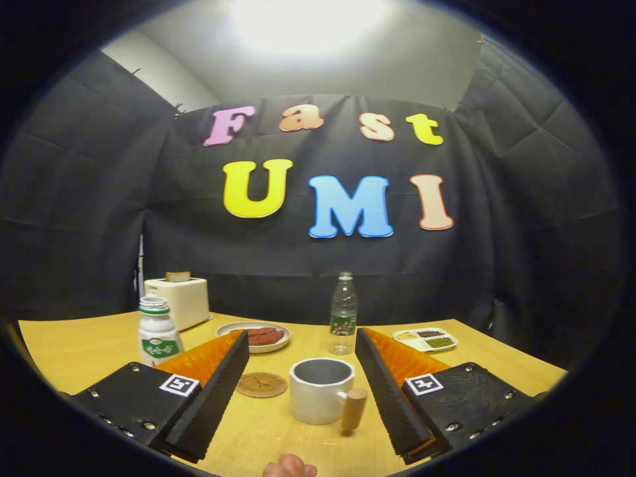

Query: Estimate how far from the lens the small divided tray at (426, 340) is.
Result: Maybe 43.4 cm.
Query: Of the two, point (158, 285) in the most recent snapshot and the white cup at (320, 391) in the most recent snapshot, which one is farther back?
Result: That would be point (158, 285) in the most recent snapshot.
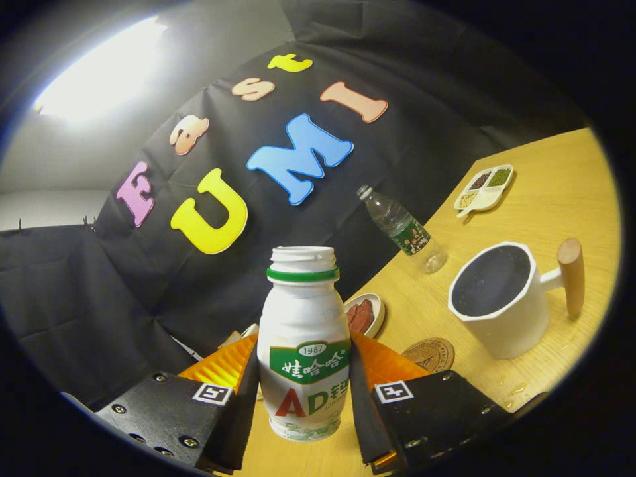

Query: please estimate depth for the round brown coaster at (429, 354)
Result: Depth: 16.8 cm.
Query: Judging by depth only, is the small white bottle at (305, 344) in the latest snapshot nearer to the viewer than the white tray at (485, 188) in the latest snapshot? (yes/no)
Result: Yes.
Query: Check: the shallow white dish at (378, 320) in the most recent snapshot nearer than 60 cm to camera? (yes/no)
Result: Yes.
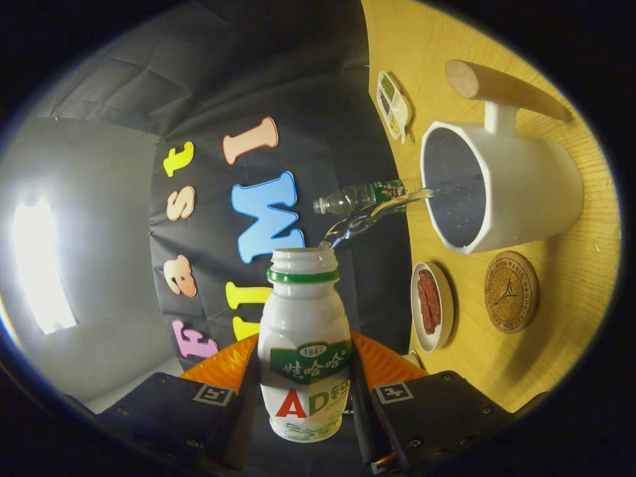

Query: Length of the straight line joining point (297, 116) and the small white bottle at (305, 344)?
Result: approx 95.6 cm
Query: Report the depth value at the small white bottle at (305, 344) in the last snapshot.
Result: That's 8.9 cm.
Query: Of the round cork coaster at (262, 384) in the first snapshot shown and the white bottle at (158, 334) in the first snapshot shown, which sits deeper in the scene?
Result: It would be the round cork coaster.
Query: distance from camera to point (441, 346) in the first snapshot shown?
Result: That's 38.3 cm.
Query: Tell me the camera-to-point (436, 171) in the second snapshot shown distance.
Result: Depth: 71.4 cm.
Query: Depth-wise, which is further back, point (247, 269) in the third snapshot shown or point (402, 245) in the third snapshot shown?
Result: Point (247, 269) in the third snapshot shown is the farther one.
